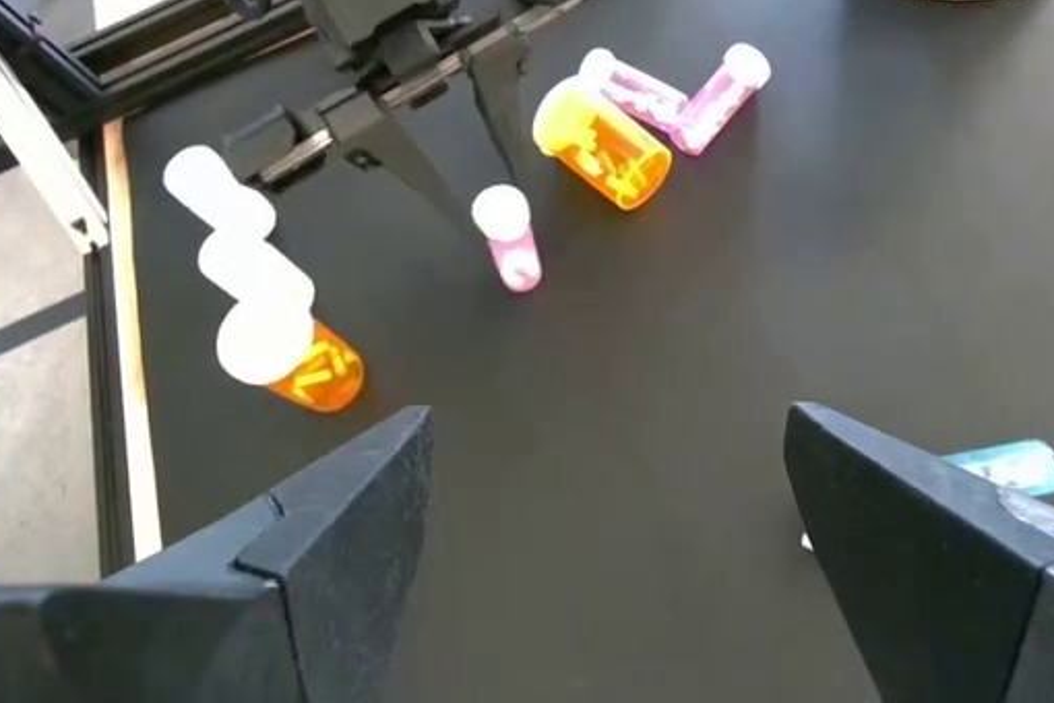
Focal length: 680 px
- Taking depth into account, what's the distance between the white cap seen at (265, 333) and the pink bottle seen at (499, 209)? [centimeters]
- 12.2 cm
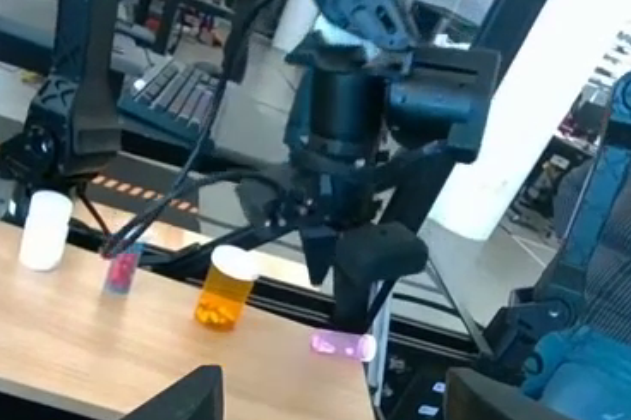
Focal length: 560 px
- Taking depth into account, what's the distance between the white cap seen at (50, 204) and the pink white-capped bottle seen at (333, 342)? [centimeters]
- 27.9 cm
